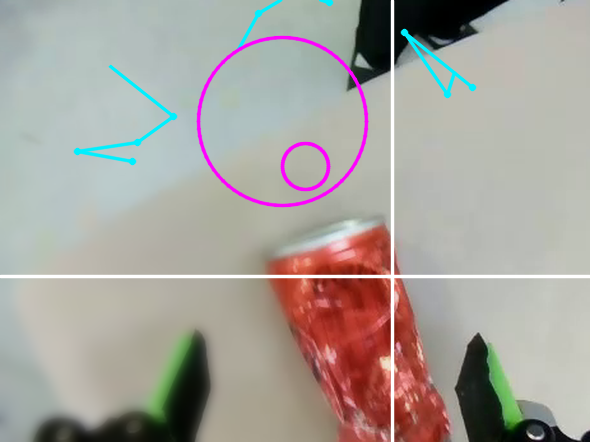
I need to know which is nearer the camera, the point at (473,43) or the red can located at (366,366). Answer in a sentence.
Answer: Between the point at (473,43) and the red can located at (366,366), the one that comes first in depth is the red can located at (366,366).
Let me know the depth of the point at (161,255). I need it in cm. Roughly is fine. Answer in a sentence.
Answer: The camera depth at the point at (161,255) is 21 cm.
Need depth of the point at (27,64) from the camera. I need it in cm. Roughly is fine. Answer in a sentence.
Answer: Along the camera's viewing axis, the point at (27,64) is 111 cm out.
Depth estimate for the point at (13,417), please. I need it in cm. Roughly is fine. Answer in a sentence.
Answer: The camera depth at the point at (13,417) is 108 cm.
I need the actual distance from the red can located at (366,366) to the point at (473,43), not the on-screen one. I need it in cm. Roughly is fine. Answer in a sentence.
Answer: The point at (473,43) lies at a distance from the red can located at (366,366) of about 16 cm.
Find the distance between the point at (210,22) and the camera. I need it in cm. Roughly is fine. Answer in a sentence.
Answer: Seen from the camera, the point at (210,22) lies at a depth of 109 cm.
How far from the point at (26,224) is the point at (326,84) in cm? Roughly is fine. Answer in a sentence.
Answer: The straight-line distance between the point at (326,84) and the point at (26,224) is 86 cm.
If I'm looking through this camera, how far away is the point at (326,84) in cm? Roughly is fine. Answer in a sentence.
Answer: The camera sees the point at (326,84) at a depth of 108 cm.
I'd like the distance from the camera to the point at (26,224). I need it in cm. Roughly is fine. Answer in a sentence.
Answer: Along the camera's viewing axis, the point at (26,224) is 109 cm out.
